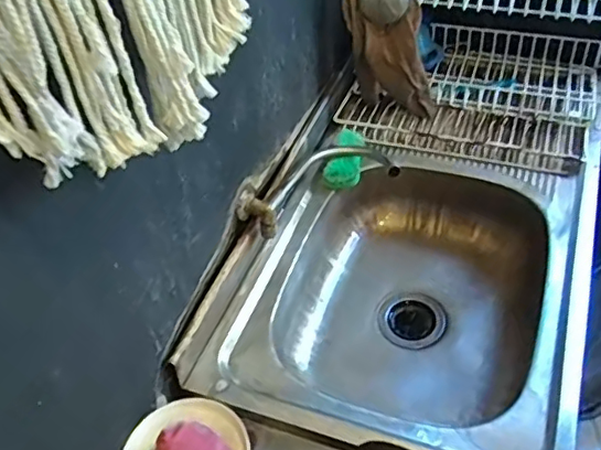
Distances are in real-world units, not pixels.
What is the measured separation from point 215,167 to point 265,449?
363mm

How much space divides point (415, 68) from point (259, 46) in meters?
0.34

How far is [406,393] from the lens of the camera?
95.4 cm

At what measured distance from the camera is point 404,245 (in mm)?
1148

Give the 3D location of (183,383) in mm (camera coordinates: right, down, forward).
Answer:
(-154, 209, 834)

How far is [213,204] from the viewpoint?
839mm

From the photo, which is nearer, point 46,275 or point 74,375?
point 46,275

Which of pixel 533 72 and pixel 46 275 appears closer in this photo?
pixel 46 275

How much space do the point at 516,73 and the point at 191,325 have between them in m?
0.85

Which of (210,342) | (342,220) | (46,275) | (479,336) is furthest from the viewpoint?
(342,220)

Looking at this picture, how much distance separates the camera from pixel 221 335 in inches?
35.18

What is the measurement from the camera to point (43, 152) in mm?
436

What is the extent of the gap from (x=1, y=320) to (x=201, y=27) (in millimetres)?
318

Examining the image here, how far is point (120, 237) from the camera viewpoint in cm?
65.4

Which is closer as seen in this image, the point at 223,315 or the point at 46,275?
the point at 46,275

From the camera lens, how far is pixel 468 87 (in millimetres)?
1162

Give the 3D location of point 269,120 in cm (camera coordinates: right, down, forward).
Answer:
(-4.8, -16.2, 96.0)

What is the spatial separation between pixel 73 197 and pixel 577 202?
2.596 ft

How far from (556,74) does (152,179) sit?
0.88m

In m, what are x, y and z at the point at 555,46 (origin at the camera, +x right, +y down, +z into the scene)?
(0.508, -0.355, 1.219)

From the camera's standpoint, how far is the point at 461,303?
105.4 centimetres

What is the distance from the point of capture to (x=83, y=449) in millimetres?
674

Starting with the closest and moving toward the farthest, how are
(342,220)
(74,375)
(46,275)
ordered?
1. (46,275)
2. (74,375)
3. (342,220)
